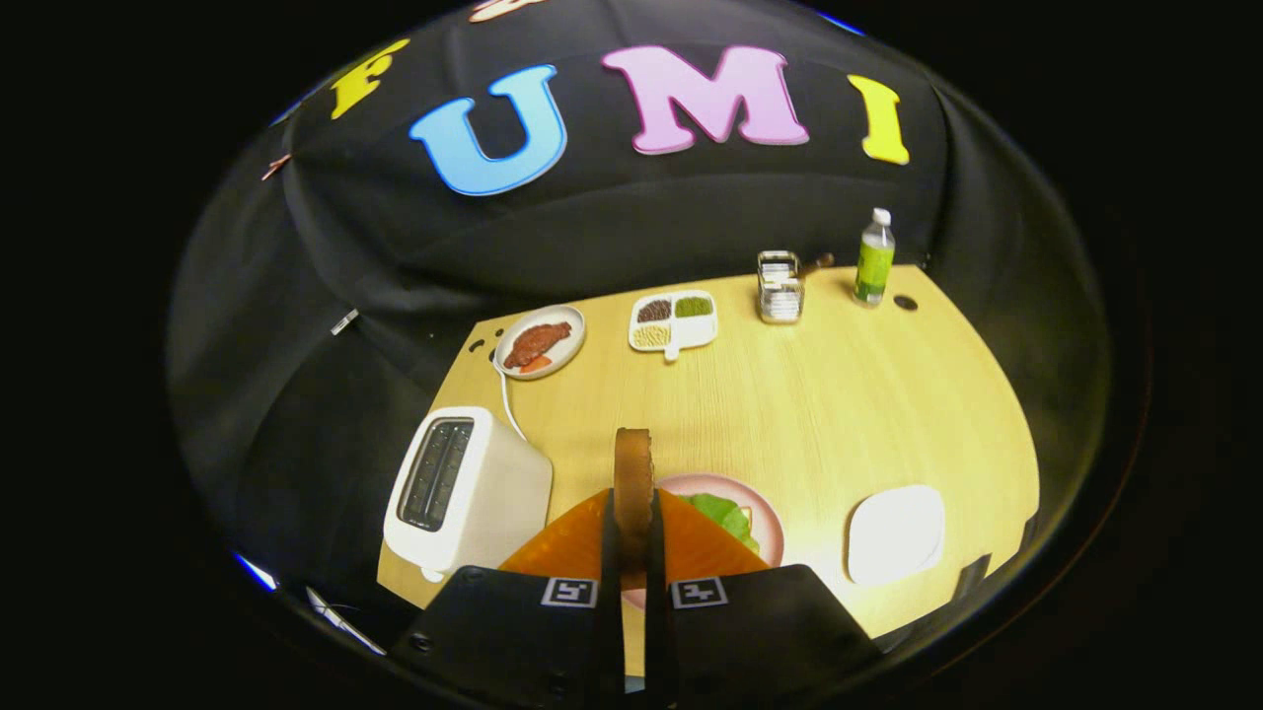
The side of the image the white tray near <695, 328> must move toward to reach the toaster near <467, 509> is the left.
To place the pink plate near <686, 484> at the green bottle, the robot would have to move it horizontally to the right in the image.
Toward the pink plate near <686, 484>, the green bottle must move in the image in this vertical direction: down.
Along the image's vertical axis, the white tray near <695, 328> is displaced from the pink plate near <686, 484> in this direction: up.
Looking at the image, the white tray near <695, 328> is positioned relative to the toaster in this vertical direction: up.
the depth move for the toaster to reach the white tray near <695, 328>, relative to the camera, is farther
